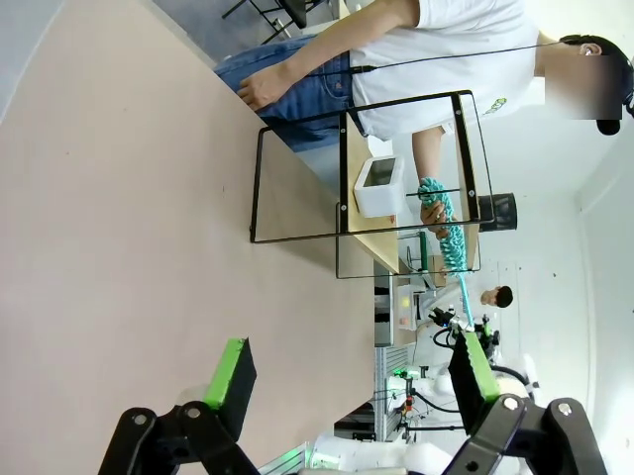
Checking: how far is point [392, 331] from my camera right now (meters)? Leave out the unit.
2.145
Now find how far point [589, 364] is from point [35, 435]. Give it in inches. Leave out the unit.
154.6
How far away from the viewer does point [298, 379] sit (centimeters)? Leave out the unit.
66.4
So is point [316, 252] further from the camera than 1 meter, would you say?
No
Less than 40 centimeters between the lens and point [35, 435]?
Yes
